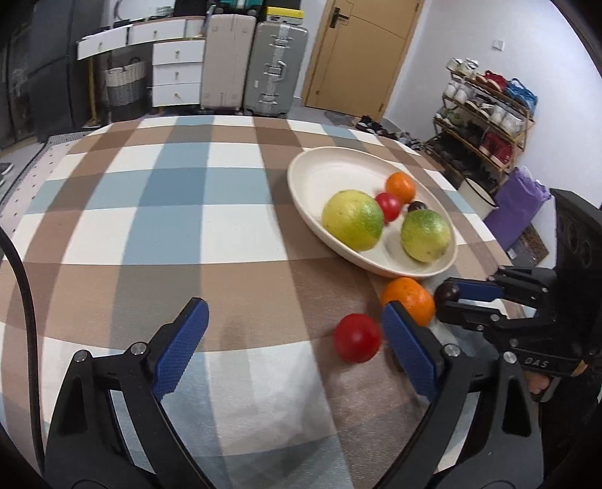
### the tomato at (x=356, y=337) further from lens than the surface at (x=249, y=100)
No.

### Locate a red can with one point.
I don't see a red can.

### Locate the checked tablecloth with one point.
(x=169, y=211)

